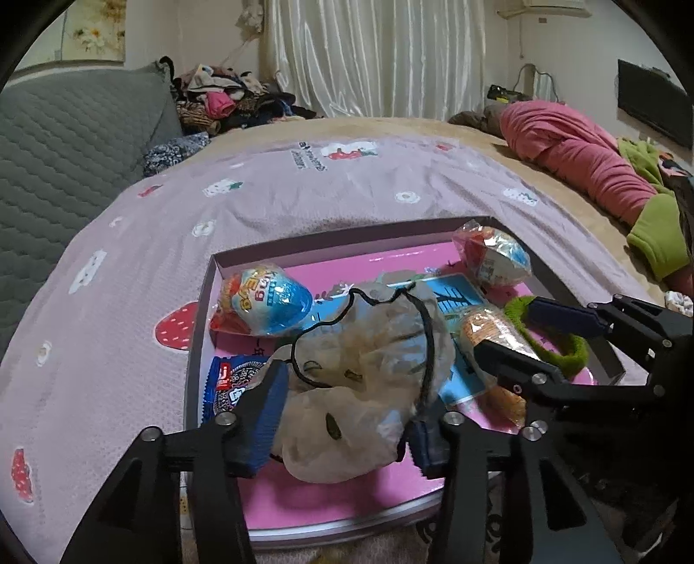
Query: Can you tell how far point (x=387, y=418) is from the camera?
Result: Depth: 3.4 inches.
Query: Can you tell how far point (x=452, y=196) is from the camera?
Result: Depth: 13.5 inches.
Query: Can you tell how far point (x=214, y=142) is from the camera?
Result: Depth: 38.6 inches.
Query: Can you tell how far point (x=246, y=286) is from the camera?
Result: Depth: 6.6 inches.
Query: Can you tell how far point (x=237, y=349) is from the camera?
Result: Depth: 7.3 inches.
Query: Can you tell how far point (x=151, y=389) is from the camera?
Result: Depth: 6.1 inches.
